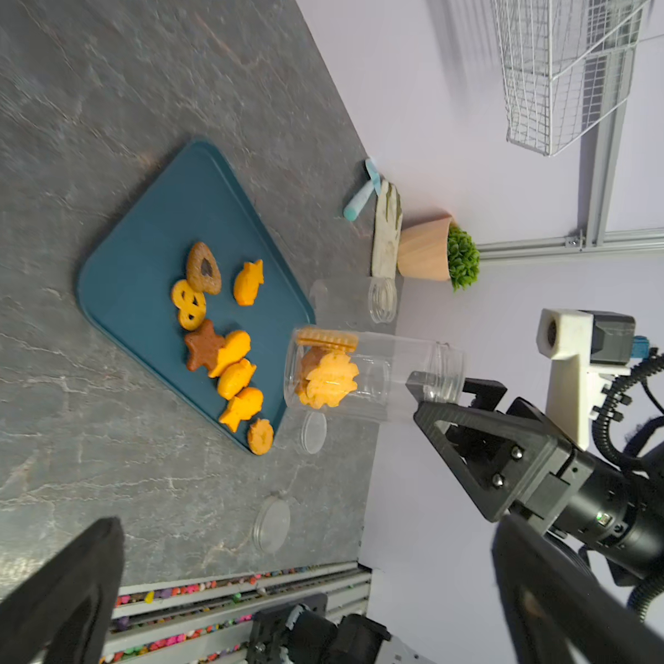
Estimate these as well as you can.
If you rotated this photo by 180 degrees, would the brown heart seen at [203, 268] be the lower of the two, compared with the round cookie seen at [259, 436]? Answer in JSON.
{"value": "yes"}
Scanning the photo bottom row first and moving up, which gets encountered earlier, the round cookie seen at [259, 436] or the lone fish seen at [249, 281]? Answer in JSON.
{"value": "the round cookie"}
